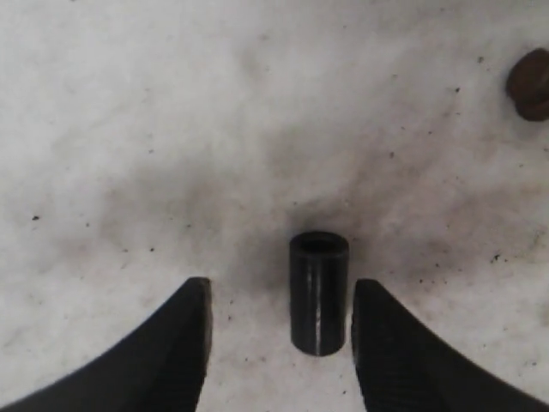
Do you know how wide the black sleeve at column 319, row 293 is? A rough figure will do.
Roughly 16 mm.
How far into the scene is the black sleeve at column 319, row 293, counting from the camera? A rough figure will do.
Roughly 121 mm from the viewpoint.
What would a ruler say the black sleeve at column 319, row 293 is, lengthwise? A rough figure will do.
I'd guess 37 mm.
